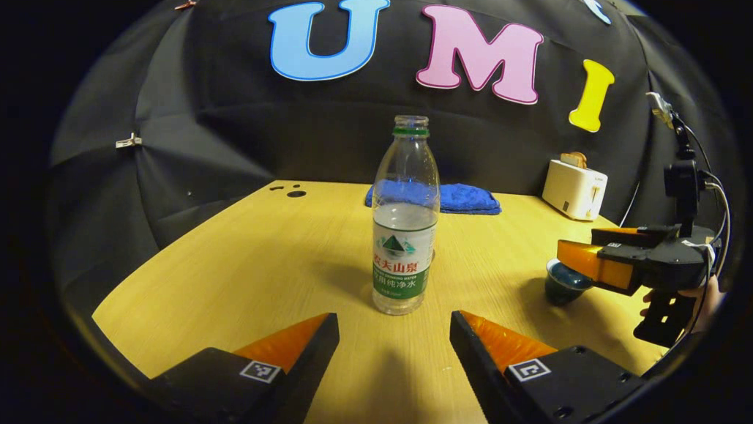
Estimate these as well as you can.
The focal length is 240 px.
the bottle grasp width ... 0.06 m.
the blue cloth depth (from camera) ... 0.58 m.
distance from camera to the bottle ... 0.19 m.
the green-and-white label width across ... 0.05 m.
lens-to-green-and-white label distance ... 0.21 m.
